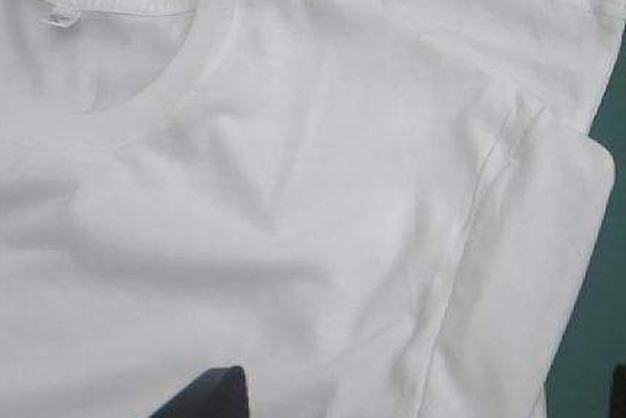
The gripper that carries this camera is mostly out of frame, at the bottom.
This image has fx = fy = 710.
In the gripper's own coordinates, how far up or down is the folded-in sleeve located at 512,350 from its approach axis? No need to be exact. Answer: down: 88 mm
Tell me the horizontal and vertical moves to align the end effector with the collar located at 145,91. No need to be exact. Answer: left: 139 mm, up: 10 mm
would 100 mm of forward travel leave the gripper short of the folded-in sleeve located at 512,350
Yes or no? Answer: yes
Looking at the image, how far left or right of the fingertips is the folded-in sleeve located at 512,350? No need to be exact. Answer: right: 40 mm
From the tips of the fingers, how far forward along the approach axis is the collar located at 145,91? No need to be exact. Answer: approximately 262 mm
